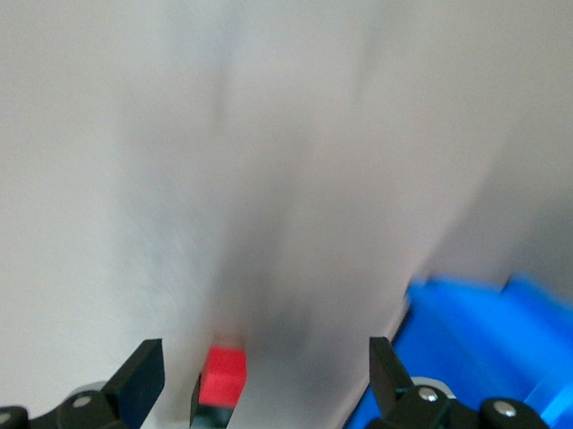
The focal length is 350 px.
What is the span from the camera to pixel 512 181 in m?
0.32

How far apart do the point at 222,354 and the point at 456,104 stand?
1.020 feet

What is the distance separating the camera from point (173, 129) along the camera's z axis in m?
0.25

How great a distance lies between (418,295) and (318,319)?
0.10 meters

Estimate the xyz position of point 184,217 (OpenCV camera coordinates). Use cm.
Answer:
(-8.2, 0.2, 28.4)

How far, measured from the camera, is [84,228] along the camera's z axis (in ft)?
0.90

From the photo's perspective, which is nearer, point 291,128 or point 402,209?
point 291,128

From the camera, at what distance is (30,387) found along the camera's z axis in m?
0.33

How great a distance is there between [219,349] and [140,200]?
0.17 meters

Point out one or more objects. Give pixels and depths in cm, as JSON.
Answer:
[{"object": "red cube", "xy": [222, 374], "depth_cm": 32.7}]

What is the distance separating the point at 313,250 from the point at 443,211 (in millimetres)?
127

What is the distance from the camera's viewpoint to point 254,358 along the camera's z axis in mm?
365

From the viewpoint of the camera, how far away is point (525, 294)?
359 mm

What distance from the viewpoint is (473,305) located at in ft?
1.08

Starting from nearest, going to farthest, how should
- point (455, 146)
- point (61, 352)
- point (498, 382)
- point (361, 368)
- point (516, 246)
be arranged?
point (498, 382) < point (455, 146) < point (61, 352) < point (516, 246) < point (361, 368)

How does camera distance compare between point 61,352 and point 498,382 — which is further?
point 61,352

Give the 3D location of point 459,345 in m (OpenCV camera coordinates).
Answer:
(0.151, 0.114, 0.301)

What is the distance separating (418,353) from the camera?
13.85 inches
